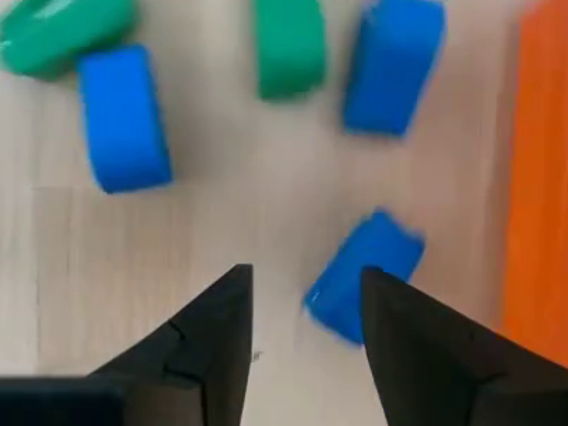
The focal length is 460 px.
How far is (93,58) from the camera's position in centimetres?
11.7

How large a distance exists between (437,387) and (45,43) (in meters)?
0.117

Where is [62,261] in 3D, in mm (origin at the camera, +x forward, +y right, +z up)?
(138, -68, -15)

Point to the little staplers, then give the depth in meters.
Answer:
(124, 117), 0.114 meters

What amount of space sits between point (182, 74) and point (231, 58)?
1.5cm

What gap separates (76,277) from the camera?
139 mm

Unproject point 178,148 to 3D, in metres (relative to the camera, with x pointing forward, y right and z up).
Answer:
(0.137, -0.032, 0.019)

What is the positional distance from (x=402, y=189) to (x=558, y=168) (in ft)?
0.143

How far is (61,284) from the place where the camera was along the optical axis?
139 mm

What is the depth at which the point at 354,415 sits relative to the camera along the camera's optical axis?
6.21 inches

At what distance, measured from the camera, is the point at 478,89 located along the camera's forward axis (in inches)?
5.70

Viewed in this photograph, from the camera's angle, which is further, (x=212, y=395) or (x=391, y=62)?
(x=391, y=62)

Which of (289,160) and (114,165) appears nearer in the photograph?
(114,165)

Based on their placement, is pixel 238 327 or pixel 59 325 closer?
pixel 238 327

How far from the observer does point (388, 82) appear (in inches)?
4.83

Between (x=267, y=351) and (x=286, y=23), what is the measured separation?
100mm

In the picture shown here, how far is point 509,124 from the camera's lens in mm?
148

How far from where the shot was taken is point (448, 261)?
0.153 metres
